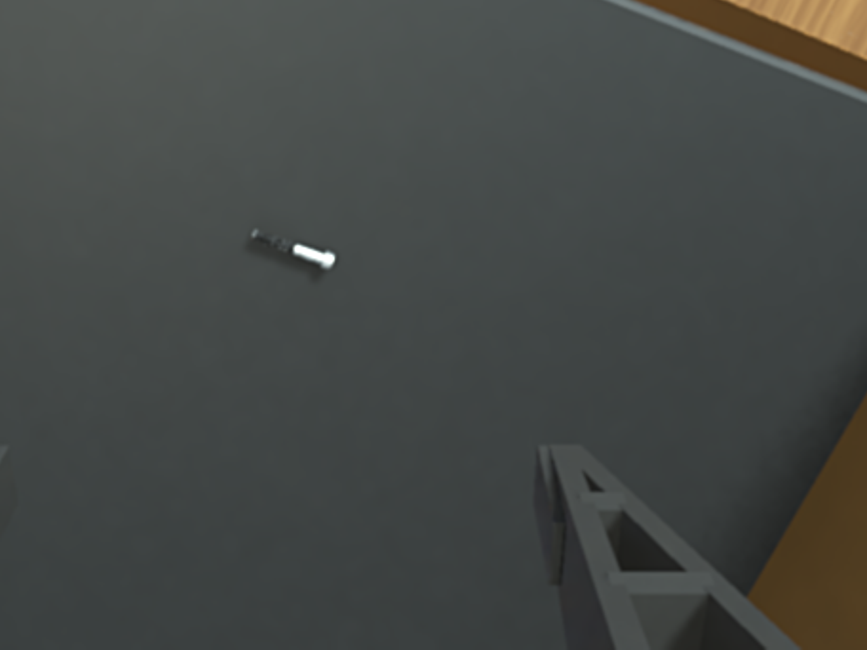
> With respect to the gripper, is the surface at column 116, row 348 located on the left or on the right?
left
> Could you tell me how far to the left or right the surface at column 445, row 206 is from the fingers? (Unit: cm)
right 3.4 centimetres
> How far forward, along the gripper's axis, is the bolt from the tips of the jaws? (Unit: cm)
~19.5 centimetres
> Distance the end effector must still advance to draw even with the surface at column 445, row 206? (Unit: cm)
~20.1 centimetres
